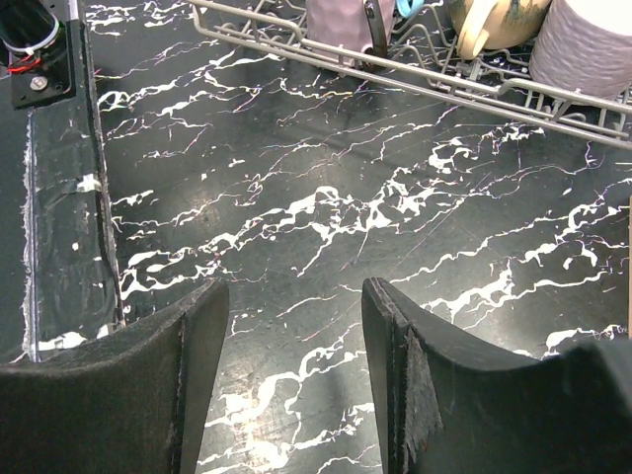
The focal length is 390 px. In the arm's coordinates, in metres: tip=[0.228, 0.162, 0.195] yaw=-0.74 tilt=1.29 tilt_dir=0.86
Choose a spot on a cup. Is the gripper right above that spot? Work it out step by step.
Cup: pixel (583, 49)
Where the gripper would land: (320, 350)
Gap right in the picture ≈ 0.225 m
Gap up in the picture ≈ 0.225 m
Picture right, in the arm's axes = (cos(yaw), sin(yaw)) = (cos(-0.74), sin(-0.74)) = (0.738, -0.674)
Picture up, in the arm's axes = (-sin(yaw), cos(yaw)) = (0.674, 0.738)
Move = gap right × picture right + gap up × picture up = 0.225 × (0.738, -0.674) + 0.225 × (0.674, 0.738) = (0.318, 0.014) m
Target = tip + move = (0.228, 0.162) + (0.318, 0.014) = (0.546, 0.176) m
Length of the move = √(0.318² + 0.014²) = 0.318 m
Lined up (within 0.02 m)? 0.318 ≥ 0.02, so no
